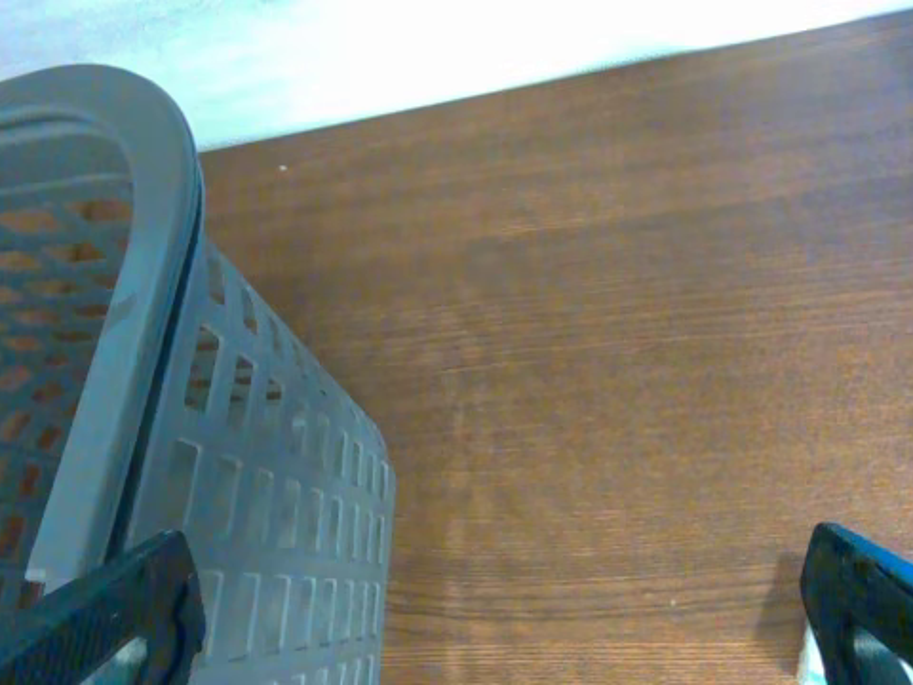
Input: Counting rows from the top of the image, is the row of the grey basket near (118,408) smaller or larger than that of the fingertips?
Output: smaller
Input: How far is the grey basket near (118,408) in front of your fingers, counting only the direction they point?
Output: about 5.0 centimeters
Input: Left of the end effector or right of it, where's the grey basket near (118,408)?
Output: left
